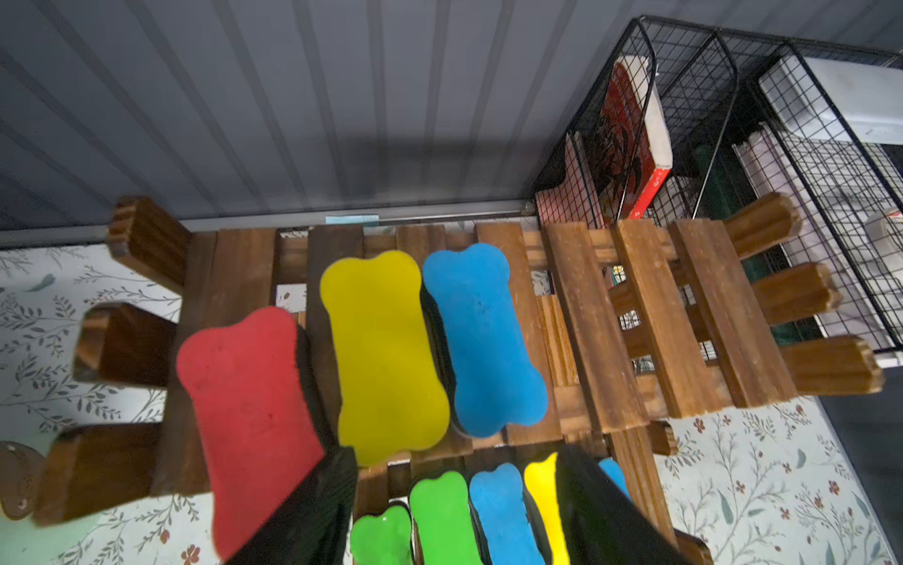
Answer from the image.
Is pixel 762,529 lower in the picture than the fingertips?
yes

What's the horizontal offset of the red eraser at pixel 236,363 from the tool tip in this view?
left by 7.3 centimeters

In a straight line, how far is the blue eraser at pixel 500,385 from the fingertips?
2.9 centimeters

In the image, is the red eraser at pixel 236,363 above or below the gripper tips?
above

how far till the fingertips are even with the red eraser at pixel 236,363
2.2 centimeters

